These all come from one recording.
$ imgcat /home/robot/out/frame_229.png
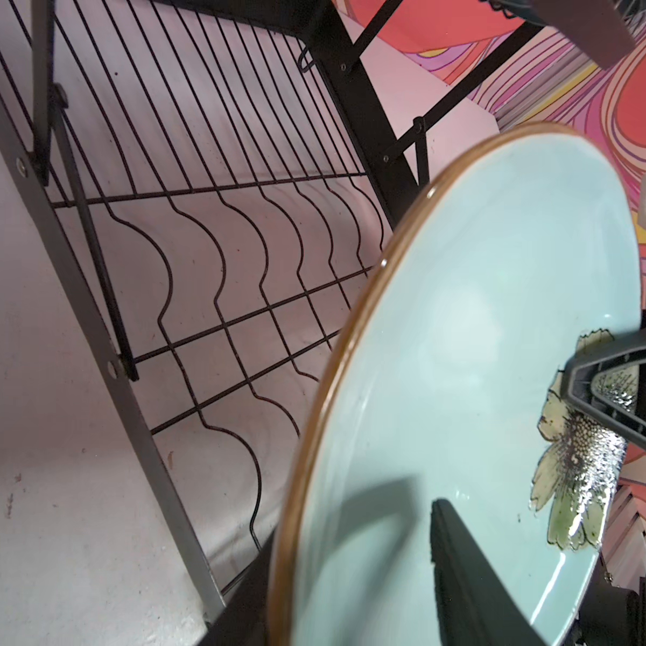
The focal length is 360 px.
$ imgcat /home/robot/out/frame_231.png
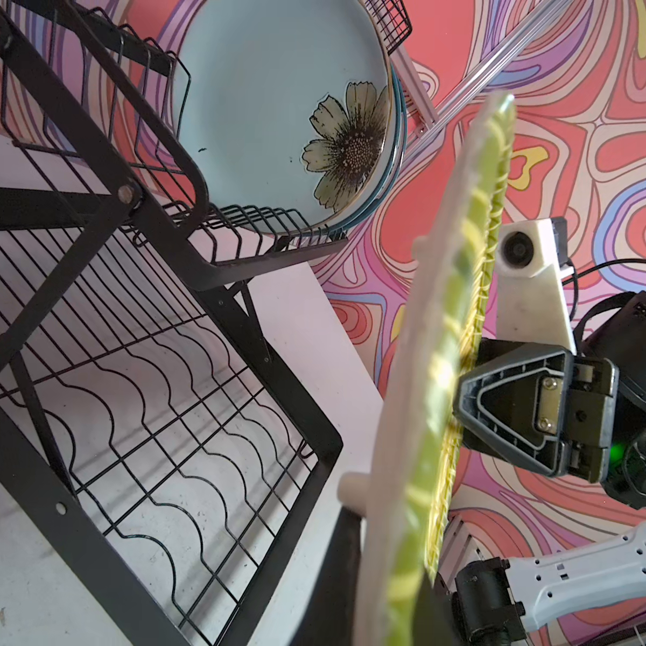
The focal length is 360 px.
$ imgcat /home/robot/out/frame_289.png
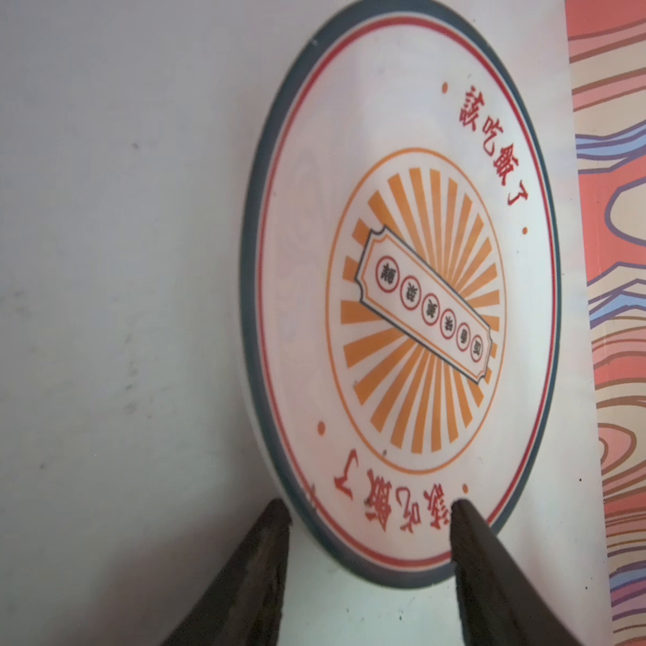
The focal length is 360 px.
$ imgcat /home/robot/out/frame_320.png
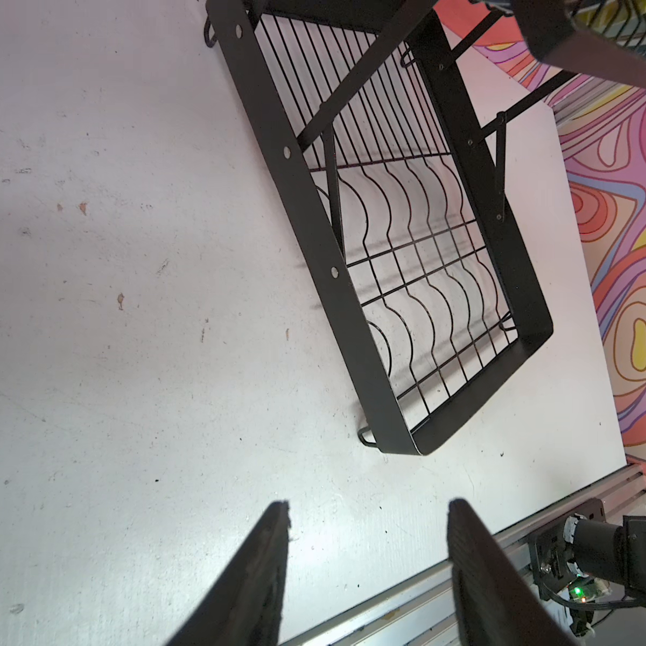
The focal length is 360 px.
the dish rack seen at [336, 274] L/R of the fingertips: Left.
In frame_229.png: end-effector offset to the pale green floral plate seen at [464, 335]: Right: 28 mm; up: 38 mm; forward: 26 mm.
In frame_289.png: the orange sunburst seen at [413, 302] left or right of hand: Right.
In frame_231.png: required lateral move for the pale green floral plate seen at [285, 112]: Left.
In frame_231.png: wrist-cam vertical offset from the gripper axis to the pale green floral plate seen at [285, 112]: Up: 96 mm.
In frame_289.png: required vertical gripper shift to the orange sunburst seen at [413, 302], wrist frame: Up: 34 mm.
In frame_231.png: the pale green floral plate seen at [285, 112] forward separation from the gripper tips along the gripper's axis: 300 mm.
